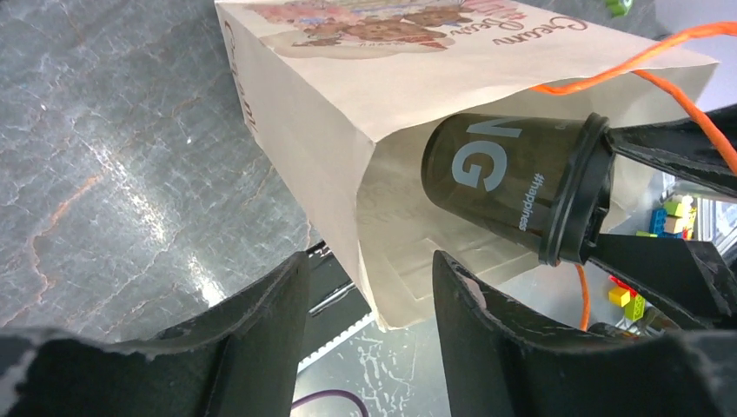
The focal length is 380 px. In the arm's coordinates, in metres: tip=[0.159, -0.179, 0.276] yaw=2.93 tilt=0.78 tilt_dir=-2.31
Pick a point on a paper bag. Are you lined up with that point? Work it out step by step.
Paper bag: at (356, 69)
Where the gripper would land if lowered vertically: (254, 175)
Error right in the picture: about 0.006 m
Error up in the picture: about 0.073 m
Picture right, in the arm's axes = (cos(yaw), sin(yaw)) = (cos(2.93), sin(2.93)) = (-0.978, 0.210)
Picture up, in the arm's axes = (-sin(yaw), cos(yaw)) = (-0.210, -0.978)
Move = error right * picture right + error up * picture up = 0.006 * (-0.978, 0.210) + 0.073 * (-0.210, -0.978) = (-0.021, -0.070) m
New position = tip + move = (0.159, -0.179) + (-0.021, -0.070) = (0.138, -0.249) m
Length of the move = sqrt((-0.021)^2 + (-0.070)^2) = 0.073 m
Lined up (within 0.02 m)? 0.073 >= 0.02, so no
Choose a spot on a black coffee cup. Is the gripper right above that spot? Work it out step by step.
Black coffee cup: at (518, 169)
Where the gripper would land if lowered vertically: (254, 175)
Error right in the picture: about 0.096 m
Error up in the picture: about 0.027 m
Picture right, in the arm's axes = (cos(yaw), sin(yaw)) = (cos(2.93), sin(2.93)) = (-0.978, 0.210)
Picture up, in the arm's axes = (-sin(yaw), cos(yaw)) = (-0.210, -0.978)
Move = error right * picture right + error up * picture up = 0.096 * (-0.978, 0.210) + 0.027 * (-0.210, -0.978) = (-0.100, -0.006) m
New position = tip + move = (0.159, -0.179) + (-0.100, -0.006) = (0.059, -0.185) m
Length of the move = sqrt((-0.100)^2 + (-0.006)^2) = 0.100 m
Lined up (within 0.02 m)? 0.100 >= 0.02, so no
